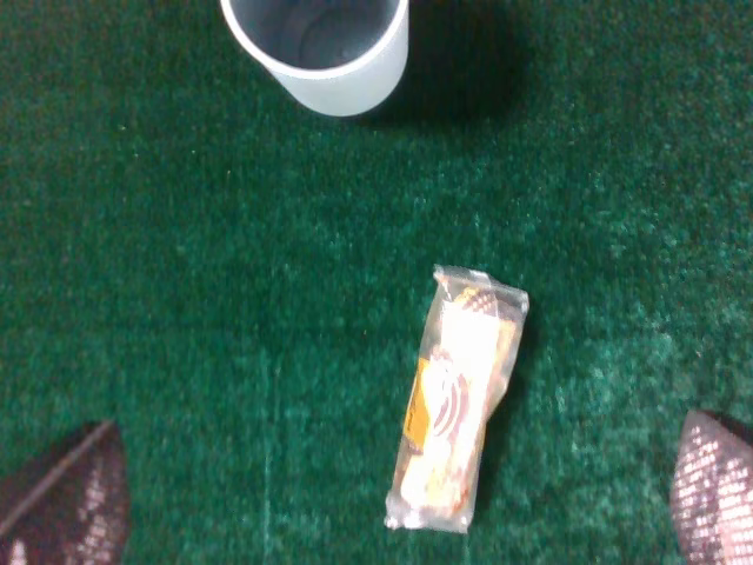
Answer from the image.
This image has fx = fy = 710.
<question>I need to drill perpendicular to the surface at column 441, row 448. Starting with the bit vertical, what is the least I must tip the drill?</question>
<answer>2°</answer>
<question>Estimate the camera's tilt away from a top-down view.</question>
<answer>4°</answer>
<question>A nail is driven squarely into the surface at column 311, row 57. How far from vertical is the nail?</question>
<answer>1°</answer>
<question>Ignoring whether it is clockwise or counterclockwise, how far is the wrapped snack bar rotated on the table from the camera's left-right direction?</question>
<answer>78°</answer>
